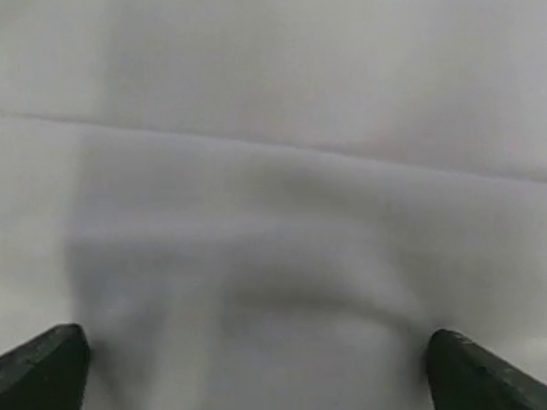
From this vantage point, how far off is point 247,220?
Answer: The camera is 14.9 centimeters from point 247,220.
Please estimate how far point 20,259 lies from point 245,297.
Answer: Roughly 5.6 centimeters.
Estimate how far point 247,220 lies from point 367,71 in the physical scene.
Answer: Around 4.5 centimeters, point to point.
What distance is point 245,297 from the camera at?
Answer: Roughly 14.8 centimeters.
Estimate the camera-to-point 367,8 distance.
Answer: Close to 16.8 centimeters.
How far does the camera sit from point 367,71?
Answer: Around 16.2 centimeters.
